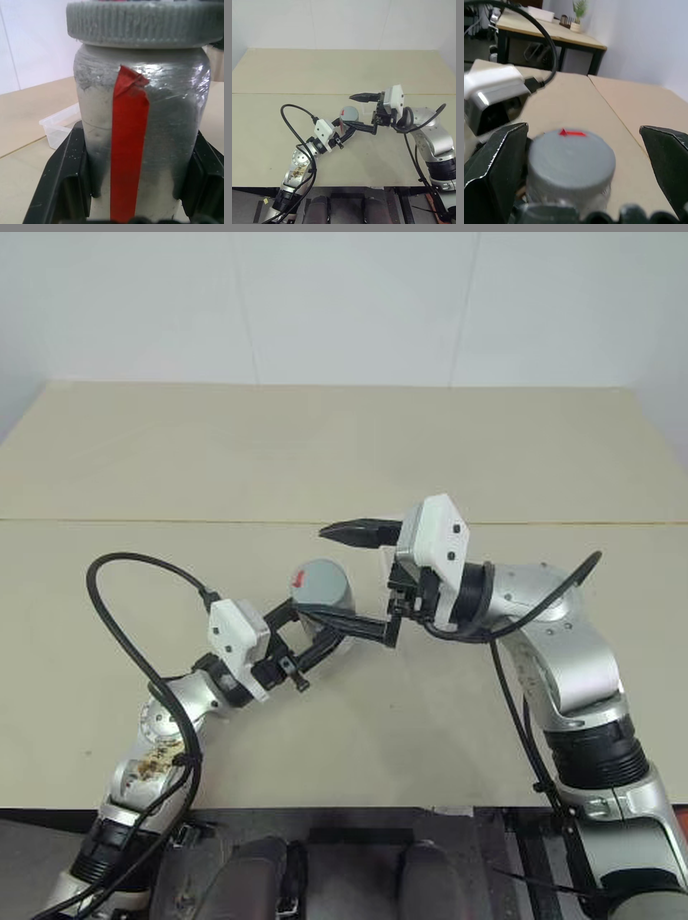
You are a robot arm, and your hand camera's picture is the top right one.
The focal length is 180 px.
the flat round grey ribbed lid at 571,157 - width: 4.2 centimeters
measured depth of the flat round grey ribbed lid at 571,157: 8.8 centimeters
